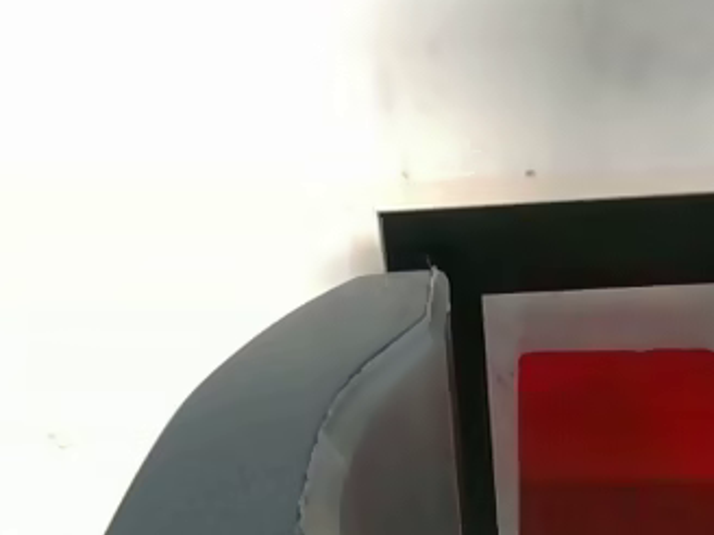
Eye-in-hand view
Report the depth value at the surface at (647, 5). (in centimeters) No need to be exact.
Depth: 14cm.
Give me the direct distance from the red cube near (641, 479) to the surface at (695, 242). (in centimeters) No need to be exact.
Estimated: 5cm.
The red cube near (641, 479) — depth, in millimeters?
134mm or so.
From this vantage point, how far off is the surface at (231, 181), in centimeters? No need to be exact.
The surface at (231, 181) sits about 16cm away.
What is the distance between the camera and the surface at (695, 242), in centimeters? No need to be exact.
About 15cm.
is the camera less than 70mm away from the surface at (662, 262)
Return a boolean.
False
